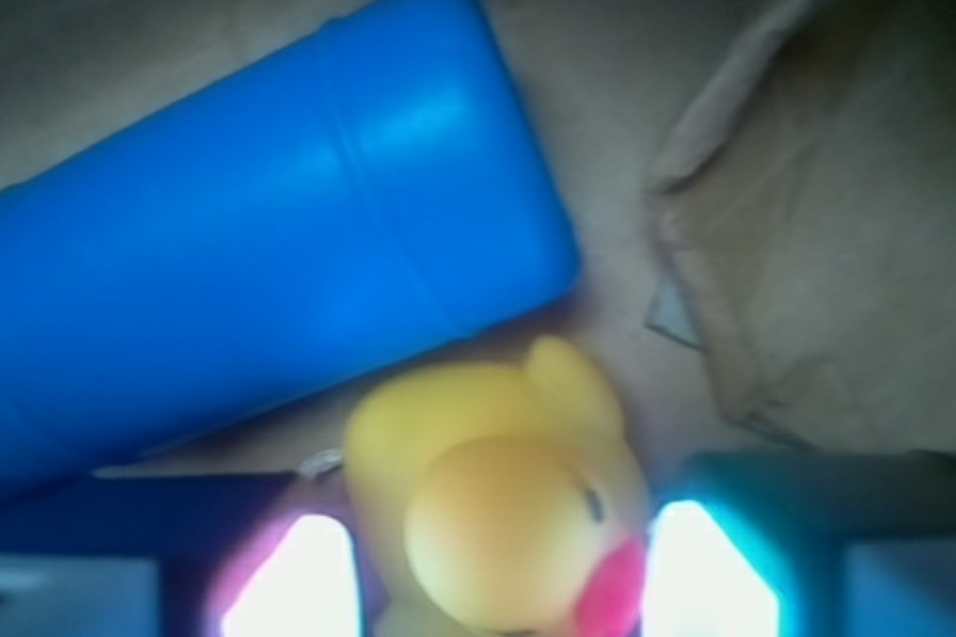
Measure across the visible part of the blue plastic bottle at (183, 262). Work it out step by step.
Real span ≈ 3.1 cm
Edges: (129, 128), (245, 415)
Span in pixels = sqrt((245 - 129)^2 + (415 - 128)^2) = 310 px
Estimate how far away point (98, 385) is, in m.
0.062
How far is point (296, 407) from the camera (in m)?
0.083
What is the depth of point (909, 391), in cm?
7.2
